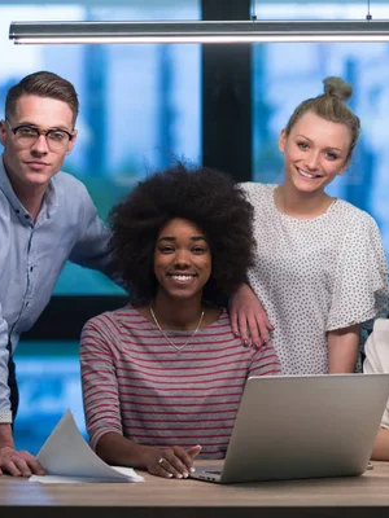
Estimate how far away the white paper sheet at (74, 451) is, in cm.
320.3
